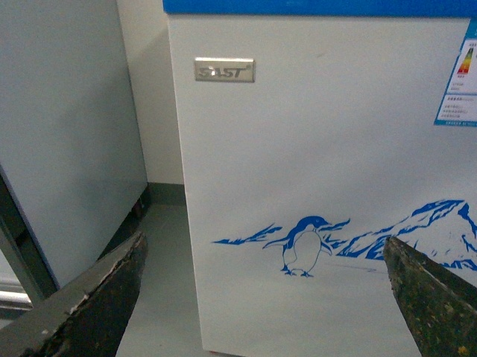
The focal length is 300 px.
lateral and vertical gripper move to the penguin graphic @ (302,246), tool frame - right: 91 mm; down: 245 mm
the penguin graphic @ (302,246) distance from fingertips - 376 mm
